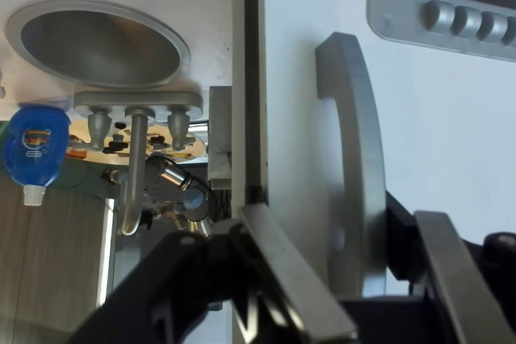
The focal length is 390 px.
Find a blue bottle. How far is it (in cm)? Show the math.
Position in the image: (35, 149)
Edges: (3, 148), (62, 161)
Size in pixels = √((62 − 3)² + (161 − 148)²) = 60 px
Real size ≈ 7.4 cm
Distance from the camera = focal length × real size / size in pixels = 390 × 7.4 / 60 = 48.1 cm
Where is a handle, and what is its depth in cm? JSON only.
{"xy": [356, 265], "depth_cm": 13.8}
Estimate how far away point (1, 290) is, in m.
2.576
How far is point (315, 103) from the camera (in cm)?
16.8
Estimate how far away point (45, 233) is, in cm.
287.6
